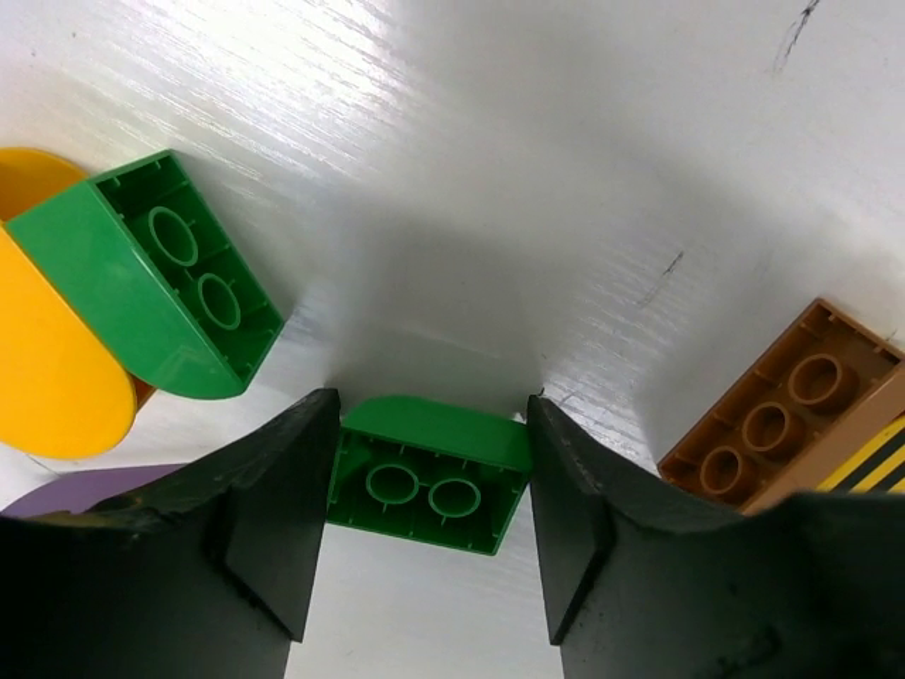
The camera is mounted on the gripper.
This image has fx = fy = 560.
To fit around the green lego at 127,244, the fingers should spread 4.6 cm.
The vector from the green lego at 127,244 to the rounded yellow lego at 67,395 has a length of 3.9 cm.
